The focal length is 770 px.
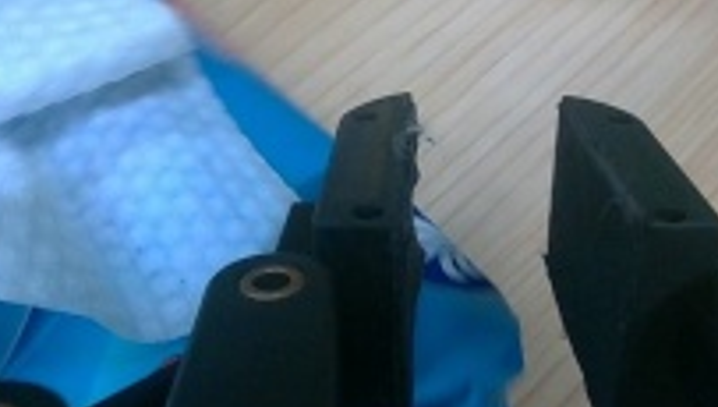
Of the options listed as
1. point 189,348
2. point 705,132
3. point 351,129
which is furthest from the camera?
point 705,132

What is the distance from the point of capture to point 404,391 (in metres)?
0.084

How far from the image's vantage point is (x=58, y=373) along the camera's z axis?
0.137 metres

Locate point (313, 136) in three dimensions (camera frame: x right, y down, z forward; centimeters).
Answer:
(-0.8, -1.3, 14.8)

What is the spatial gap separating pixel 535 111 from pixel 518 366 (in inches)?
2.36

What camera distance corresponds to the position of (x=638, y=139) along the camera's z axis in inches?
3.54

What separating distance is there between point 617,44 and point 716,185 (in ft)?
0.128

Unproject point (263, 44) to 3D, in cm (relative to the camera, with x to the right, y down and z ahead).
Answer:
(-2.2, -3.8, 18.1)

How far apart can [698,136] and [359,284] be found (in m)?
0.105

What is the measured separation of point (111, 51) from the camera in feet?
0.441

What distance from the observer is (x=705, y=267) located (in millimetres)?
73

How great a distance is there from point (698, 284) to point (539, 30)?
4.26 inches

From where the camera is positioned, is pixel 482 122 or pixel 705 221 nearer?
pixel 705 221

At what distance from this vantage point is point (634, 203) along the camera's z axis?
0.076m

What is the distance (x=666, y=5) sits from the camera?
0.168 m

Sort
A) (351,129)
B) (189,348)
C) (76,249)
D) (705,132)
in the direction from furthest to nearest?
(705,132) → (76,249) → (351,129) → (189,348)

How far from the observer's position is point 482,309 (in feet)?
0.384

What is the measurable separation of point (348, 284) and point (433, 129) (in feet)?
0.296

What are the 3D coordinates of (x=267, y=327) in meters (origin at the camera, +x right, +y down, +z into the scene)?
(-0.008, 0.010, 0.068)

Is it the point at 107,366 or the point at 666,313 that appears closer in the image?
the point at 666,313

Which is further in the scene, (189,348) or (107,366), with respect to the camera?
(107,366)

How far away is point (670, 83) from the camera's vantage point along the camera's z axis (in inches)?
6.31
